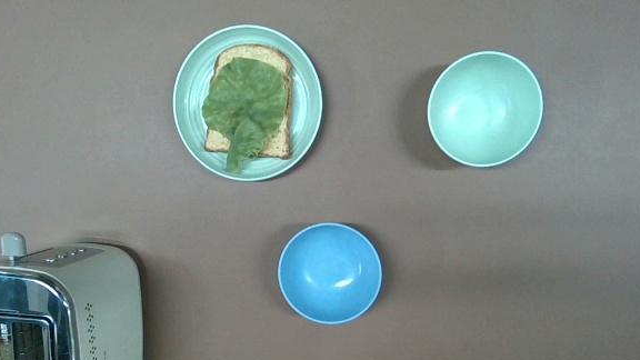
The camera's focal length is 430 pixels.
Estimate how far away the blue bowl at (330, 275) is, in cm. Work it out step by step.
Real size ≈ 13.8 cm
Edges: (293, 236), (366, 309)
Size in the image = √((366 - 293)² + (309 - 236)²) = 103 px
Distance = focal length · real size / size in the image = 430 · 13.8 / 103 = 57.6 cm
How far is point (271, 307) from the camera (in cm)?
63.3
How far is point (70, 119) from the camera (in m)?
0.612
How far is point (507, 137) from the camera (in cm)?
54.3
